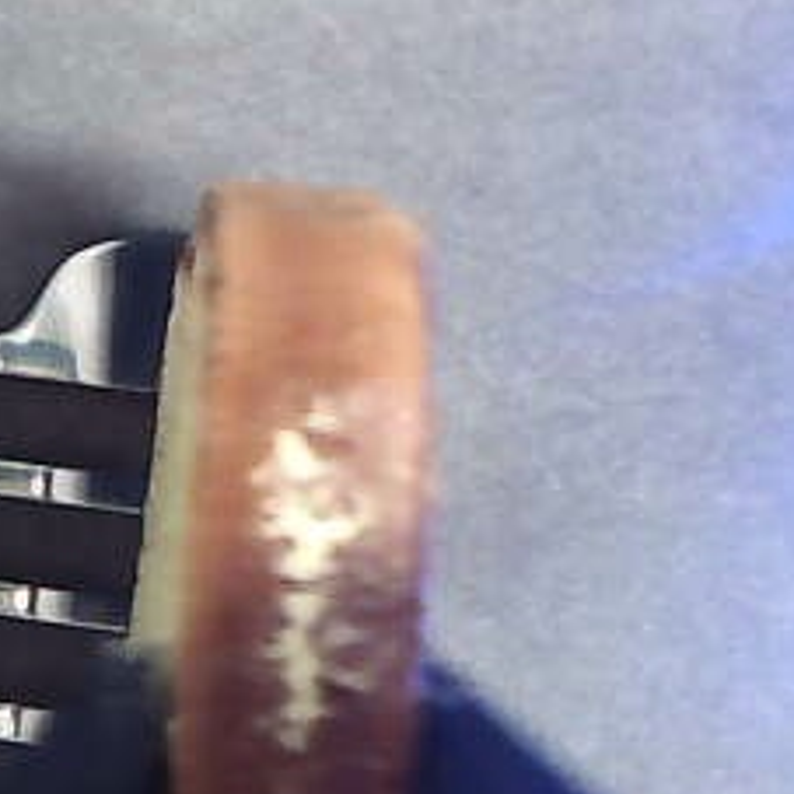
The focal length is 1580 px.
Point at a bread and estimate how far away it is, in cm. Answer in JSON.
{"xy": [278, 585], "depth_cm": 9.1}
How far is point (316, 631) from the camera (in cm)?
9.1
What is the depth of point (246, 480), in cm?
9.1
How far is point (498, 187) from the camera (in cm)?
25.0
